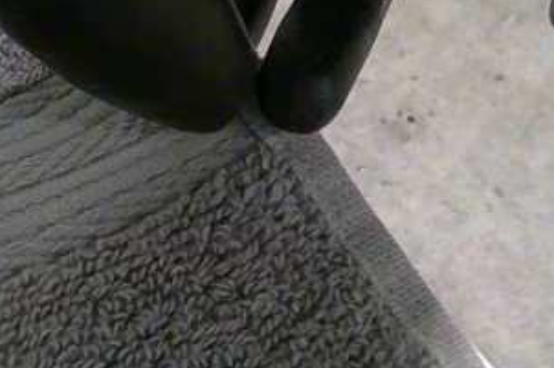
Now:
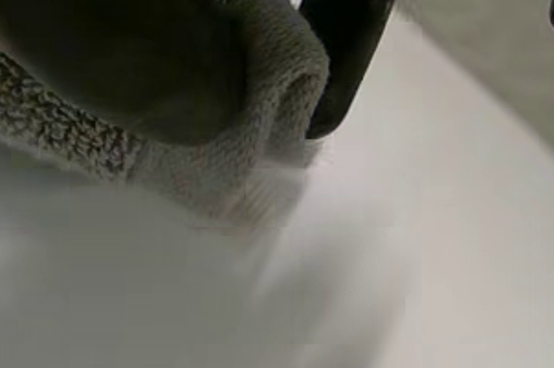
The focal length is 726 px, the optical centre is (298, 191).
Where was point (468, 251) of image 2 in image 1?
out of view
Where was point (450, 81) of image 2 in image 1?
out of view
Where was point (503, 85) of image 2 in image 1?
out of view
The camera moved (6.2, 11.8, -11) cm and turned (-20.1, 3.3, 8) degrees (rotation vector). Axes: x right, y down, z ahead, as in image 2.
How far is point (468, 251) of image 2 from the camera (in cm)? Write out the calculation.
Same point in image 1: out of view, so can't triangulate
Estimated depth ~ 38.2 cm
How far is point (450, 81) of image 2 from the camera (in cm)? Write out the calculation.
Same point in image 1: out of view, so can't triangulate
Estimated depth ~ 55.6 cm
